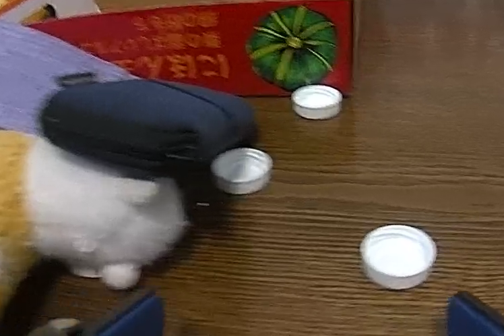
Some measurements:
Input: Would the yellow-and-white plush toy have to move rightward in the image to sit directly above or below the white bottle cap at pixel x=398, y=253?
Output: Yes
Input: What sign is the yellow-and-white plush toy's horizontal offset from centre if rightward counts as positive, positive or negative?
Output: Negative
